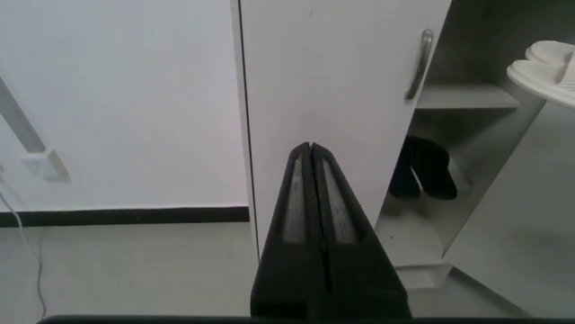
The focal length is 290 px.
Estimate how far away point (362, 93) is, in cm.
40.8
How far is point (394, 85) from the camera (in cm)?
40.4
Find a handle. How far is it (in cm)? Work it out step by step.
Pixel: (428, 32)
Endpoints: (410, 100), (430, 29)
Size in the image = sqrt((430 - 410)**2 + (100 - 29)**2) = 74 px
True size ~ 9.4 cm
Distance from the camera = focal length * true size / size in the image = 290 * 9.4 / 74 = 36.8 cm
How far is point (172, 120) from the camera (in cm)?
75.3
